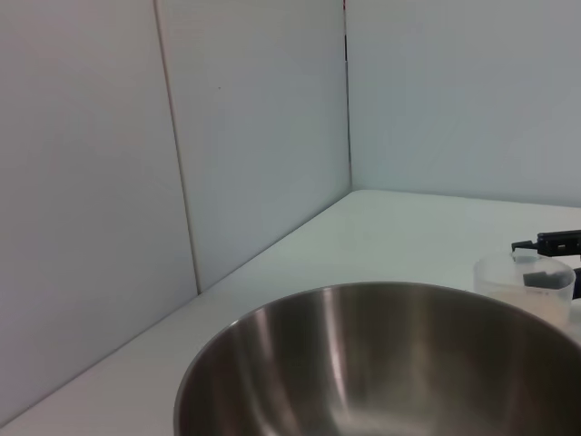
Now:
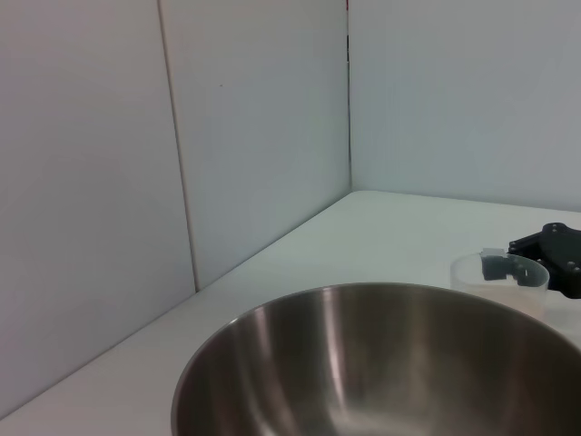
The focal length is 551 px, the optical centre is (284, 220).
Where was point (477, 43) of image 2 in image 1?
[476, 40]
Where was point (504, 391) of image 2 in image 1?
[505, 388]
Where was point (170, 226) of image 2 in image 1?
[170, 229]
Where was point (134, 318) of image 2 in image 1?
[137, 321]
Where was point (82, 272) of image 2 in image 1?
[83, 277]
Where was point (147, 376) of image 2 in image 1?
[150, 379]
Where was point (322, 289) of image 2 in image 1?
[323, 289]
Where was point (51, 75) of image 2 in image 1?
[49, 81]
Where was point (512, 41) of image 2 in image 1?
[510, 38]
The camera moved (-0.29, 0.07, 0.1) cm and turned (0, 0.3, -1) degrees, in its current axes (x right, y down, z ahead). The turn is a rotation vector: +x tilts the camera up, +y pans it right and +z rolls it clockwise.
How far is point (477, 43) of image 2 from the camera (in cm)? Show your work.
Same point in image 1: (476, 40)
Lens distortion: small
With the camera's turn undone = (476, 40) rotated by (0, -0.3, 1) degrees = (476, 44)
Parallax in x = 476 - 477 = -1 px, too small to triangulate
Depth by eye: about 73.6 cm
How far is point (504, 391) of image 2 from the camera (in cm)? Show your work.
Same point in image 1: (505, 388)
Lens distortion: small
With the camera's turn undone = (505, 388) rotated by (0, -0.3, 1) degrees = (499, 391)
Parallax in x = 499 - 504 = -5 px, too small to triangulate
Depth by eye: about 35.2 cm
